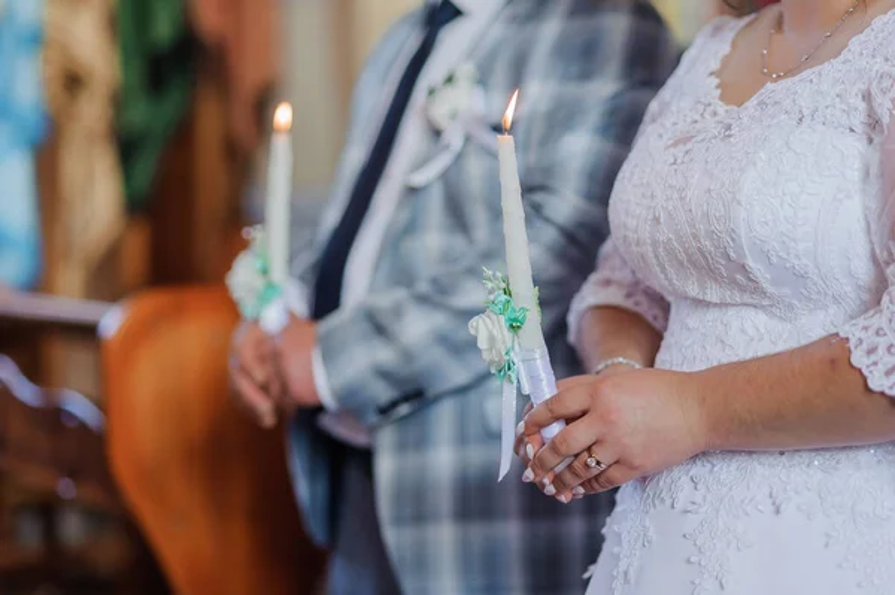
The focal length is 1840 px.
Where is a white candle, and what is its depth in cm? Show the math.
Location: (518, 234)
Opposite edges: (515, 94), (530, 348)
Span in the image = √((530 - 515)² + (348 - 94)²) = 254 px
True span ≈ 20.3 cm
Depth = focal length × true span / span in the image = 1840 × 20.3 / 254 = 147.1 cm
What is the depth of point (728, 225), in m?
1.56
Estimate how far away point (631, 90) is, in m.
2.13
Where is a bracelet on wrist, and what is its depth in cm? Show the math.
Location: (615, 363)
Opposite edges: (591, 372), (642, 364)
Span in the image = √((642 - 591)² + (372 - 364)²) = 52 px
True span ≈ 4.9 cm
Depth = focal length × true span / span in the image = 1840 × 4.9 / 52 = 173.4 cm
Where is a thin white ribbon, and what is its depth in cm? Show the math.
Location: (536, 392)
Opposite edges: (501, 479), (537, 349)
Span in the image = √((537 - 501)² + (479 - 349)²) = 135 px
True span ≈ 11.1 cm
Depth = focal length × true span / span in the image = 1840 × 11.1 / 135 = 151.3 cm
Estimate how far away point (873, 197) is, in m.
1.50
